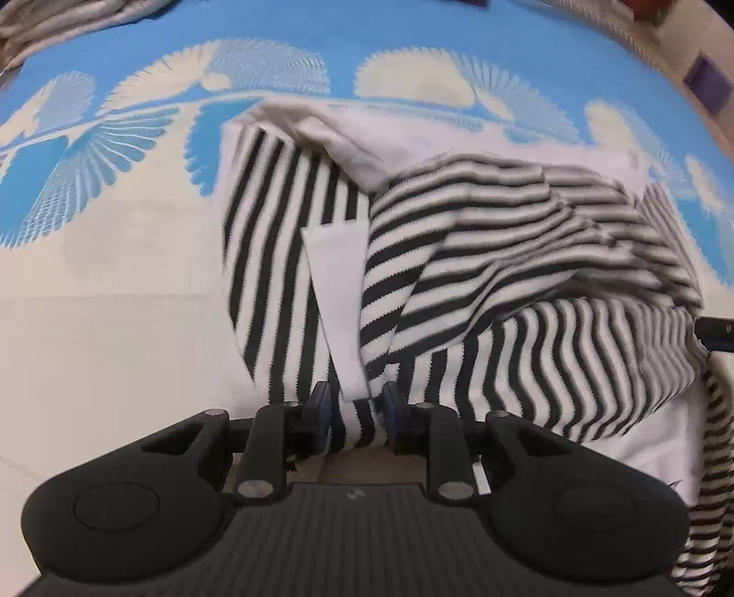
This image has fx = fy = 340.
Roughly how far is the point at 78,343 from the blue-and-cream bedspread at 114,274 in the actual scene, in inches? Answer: 2.3 inches
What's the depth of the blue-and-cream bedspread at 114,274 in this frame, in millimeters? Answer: 204 millimeters
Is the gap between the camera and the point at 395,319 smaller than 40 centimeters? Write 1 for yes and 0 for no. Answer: 1
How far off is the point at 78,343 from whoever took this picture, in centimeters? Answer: 18.3 centimeters
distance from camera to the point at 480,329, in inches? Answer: 7.3 inches
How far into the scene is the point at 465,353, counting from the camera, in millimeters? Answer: 180 millimeters
